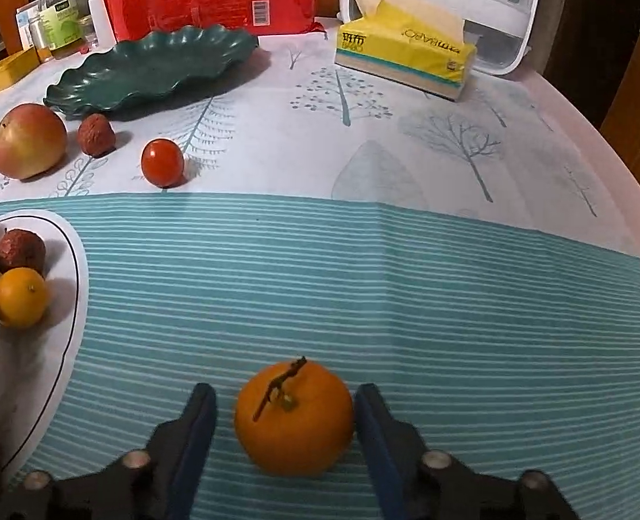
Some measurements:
Who is nearer to the camera, the spot at pixel 89,178 or the spot at pixel 264,74?
[A] the spot at pixel 264,74
[B] the spot at pixel 89,178

[B] the spot at pixel 89,178

Depth reading at the spot at pixel 517,58?
[A] 813 millimeters
[B] 3879 millimeters
[C] 372 millimeters
[D] 1776 millimeters

[C] 372 millimeters

Which is nearer to the camera, would you say: the spot at pixel 417,503 or the spot at pixel 435,65?
[A] the spot at pixel 417,503
[B] the spot at pixel 435,65

[A] the spot at pixel 417,503

Is the spot at pixel 144,509 further away from the camera than the spot at pixel 174,265?
[A] Yes
[B] No

[B] No

how far is it the spot at pixel 417,503 to the spot at pixel 144,509
[A] 32 millimeters
[B] 113 millimeters
[C] 61 millimeters
[D] 17 millimeters

[C] 61 millimeters

